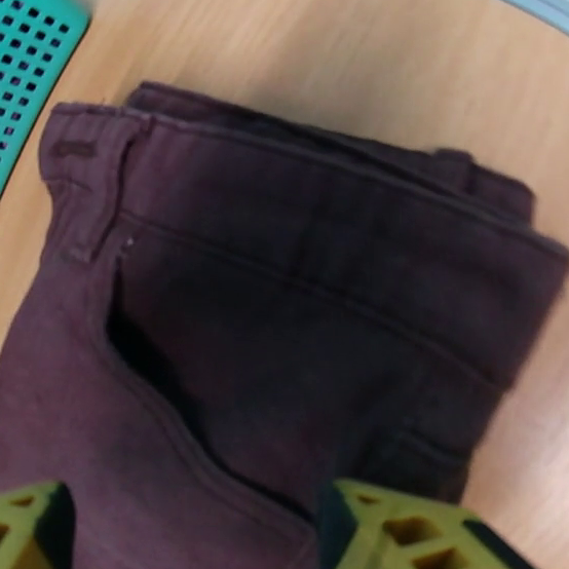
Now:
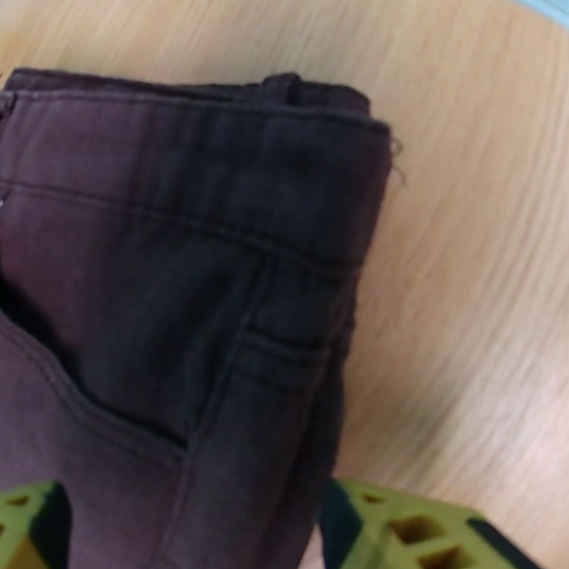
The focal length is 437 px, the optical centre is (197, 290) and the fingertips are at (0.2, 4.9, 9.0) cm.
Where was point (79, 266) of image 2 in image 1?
[222, 329]
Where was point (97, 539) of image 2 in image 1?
out of view
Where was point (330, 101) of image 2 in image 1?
[507, 197]
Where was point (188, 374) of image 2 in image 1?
[333, 459]
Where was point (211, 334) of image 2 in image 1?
[369, 428]
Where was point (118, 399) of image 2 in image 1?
[250, 469]
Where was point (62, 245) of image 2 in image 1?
[204, 304]
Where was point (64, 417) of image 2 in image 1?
[182, 476]
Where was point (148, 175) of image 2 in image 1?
[318, 248]
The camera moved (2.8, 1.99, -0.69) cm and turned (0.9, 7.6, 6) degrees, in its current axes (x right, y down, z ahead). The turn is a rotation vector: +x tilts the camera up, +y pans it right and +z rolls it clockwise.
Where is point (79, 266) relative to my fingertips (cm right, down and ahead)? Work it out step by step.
In image 1: (222, 329)
Lens distortion: small
Corrected for the turn = (222, 329) rotated by (-0.9, -7.6, -6) degrees = (168, 336)
Parallax in x = 168 − 79 = 89 px
Pixels from centre = 168 − 197 = -29 px
Depth = (focal length × move right − pixels from centre × move ahead) / parallax = (437 × 2.8 − (-29) × (-0.69)) / 89 = (1223.6 − 20.01) / 89 = 1203.59 / 89 = 13.5 cm
Right of the camera ≈ -3.8 cm
Down from the camera ≈ -0.8 cm
From the fingertips = (right, down, depth) − fingertips = (-3.8, -0.8, 13.5) − (0.2, 4.9, 9.0) = (-4.0, -5.7, 4.5) cm
If I closed now, would that point be between the fingertips? no
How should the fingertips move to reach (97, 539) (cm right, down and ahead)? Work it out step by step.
In image 1: out of view, so can't triangulate
Estimated depth ≈ 13.3 cm
Right of the camera ≈ -3.6 cm
Down from the camera ≈ 9.0 cm
From the fingertips = (right, down, depth) − fingertips = (-3.6, 9.0, 13.3) − (0.2, 4.9, 9.0) = (-3.8, 4.1, 4.3) cm
If I closed now, would that point be between the fingertips? no
